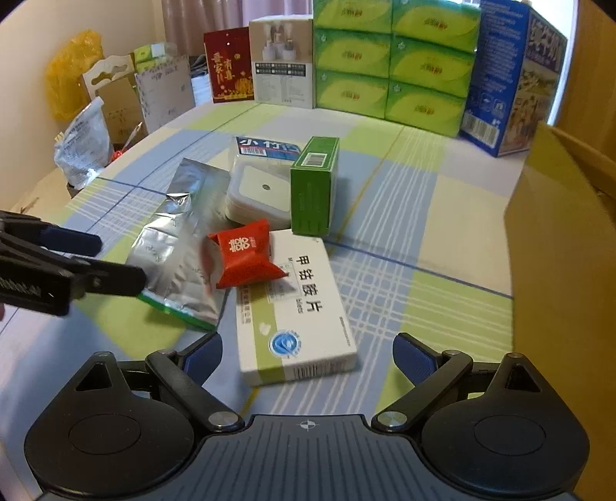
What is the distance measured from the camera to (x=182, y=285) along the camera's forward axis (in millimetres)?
193

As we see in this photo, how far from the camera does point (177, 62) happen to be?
904 mm

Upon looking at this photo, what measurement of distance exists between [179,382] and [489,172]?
0.45 meters

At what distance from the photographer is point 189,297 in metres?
0.19

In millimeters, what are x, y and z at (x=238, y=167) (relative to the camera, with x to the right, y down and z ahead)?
(-62, -94, 252)

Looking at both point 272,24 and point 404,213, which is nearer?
point 404,213

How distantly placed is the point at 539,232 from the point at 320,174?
0.600 feet

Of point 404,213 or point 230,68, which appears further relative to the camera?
point 230,68

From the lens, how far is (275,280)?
0.647 ft

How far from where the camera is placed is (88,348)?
181 millimetres

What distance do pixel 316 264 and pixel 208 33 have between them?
0.51 meters

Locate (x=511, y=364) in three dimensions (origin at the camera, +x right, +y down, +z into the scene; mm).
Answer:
(65, 31, 70)

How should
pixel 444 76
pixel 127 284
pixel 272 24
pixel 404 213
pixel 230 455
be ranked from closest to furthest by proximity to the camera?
pixel 230 455 → pixel 127 284 → pixel 404 213 → pixel 444 76 → pixel 272 24

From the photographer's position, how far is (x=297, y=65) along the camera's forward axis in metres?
0.41

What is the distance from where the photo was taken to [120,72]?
36.22 inches

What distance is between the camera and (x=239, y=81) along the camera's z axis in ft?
1.57

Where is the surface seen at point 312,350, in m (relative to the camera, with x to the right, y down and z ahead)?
(0.004, 0.048, 0.164)

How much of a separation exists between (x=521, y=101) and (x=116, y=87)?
3.988 feet

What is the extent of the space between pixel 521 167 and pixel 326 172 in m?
0.40

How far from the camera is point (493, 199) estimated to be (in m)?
0.30

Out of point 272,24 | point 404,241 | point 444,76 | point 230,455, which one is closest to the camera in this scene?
point 230,455

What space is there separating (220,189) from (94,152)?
96.2cm

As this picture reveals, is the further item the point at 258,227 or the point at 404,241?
the point at 404,241
